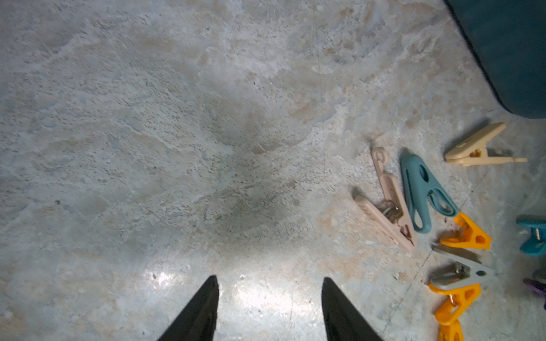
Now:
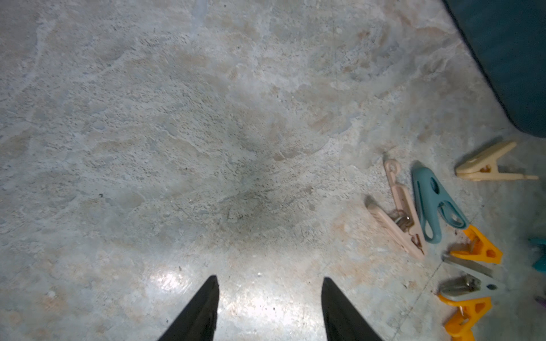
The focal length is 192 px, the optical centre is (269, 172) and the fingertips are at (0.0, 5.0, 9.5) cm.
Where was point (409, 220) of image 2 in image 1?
[398, 210]
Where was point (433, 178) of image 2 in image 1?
[422, 166]
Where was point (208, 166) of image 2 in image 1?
[180, 164]
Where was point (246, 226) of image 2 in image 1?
[225, 226]
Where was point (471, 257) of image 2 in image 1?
[460, 244]
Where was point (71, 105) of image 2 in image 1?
[13, 101]
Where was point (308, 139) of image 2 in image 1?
[290, 129]
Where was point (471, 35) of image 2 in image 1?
[460, 11]
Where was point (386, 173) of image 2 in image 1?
[373, 162]
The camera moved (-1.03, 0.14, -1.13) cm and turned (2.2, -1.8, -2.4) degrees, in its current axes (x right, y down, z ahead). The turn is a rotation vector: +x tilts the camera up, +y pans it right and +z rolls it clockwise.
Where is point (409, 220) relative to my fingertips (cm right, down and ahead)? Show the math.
Match in image 1: (398, 210)
Lens distortion: small
Without the rotation = (398, 210) rotated by (-2.2, 1.8, 2.4) degrees = (406, 224)
Parallax in y = 224 - 220 = 4 px, too small to triangulate
Estimated depth ~ 15.5 cm
Right of the camera ~ 11.4 cm
Down from the camera ~ 3.6 cm
From the fingertips = (right, down, depth) - fingertips = (11.4, 3.6, 15.5) - (0.0, 5.0, 9.5) = (11.4, -1.4, 6.0) cm
Between the fingers? no
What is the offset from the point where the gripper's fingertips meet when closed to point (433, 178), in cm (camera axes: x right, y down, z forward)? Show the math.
Match in image 1: (422, 166)
Lens distortion: small
Without the rotation = (422, 166) rotated by (-2.2, 1.8, 2.4) degrees = (432, 180)
Parallax in y = 180 - 178 = 2 px, too small to triangulate
Estimated depth ~ 15.6 cm
Right of the camera = (x - centre x) * depth / focal length = (433 - 269) * 15.6 / 192 = 13.3 cm
Down from the camera = (y - centre y) * depth / focal length = (178 - 172) * 15.6 / 192 = 0.5 cm
From the fingertips = (right, down, depth) - fingertips = (13.3, 0.5, 15.6) - (0.0, 5.0, 9.5) = (13.3, -4.5, 6.1) cm
Between the fingers? no
